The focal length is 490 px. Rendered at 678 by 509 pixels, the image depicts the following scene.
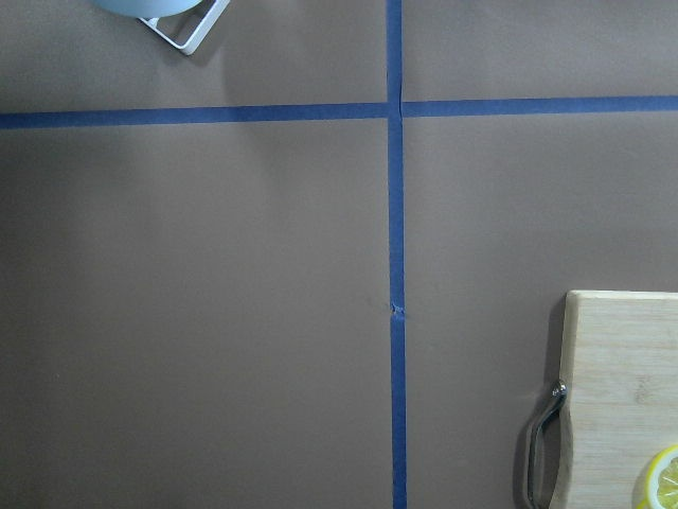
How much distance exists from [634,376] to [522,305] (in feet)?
0.280

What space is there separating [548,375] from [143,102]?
333 mm

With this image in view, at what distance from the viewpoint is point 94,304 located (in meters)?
0.342

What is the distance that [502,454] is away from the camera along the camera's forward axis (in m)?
0.351

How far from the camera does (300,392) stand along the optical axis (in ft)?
1.139

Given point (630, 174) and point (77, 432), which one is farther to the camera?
point (77, 432)

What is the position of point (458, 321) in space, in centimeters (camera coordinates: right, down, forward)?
(8.2, 4.5, 34.1)

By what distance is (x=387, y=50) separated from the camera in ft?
1.054

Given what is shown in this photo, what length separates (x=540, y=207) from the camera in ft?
1.088

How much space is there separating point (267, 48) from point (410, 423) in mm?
274

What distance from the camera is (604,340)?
32.7 cm

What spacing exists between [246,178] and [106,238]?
104mm

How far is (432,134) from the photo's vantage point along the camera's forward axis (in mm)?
327

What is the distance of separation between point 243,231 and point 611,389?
0.886ft

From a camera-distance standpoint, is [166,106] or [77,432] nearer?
[166,106]

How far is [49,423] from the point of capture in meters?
0.351

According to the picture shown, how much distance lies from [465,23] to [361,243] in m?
0.157

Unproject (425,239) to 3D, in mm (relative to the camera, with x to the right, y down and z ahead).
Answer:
(58, -12, 335)

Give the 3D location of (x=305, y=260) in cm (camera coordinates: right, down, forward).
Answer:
(-2.3, 0.2, 33.7)

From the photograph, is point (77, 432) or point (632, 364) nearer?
point (632, 364)

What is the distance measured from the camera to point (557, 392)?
1.100 feet
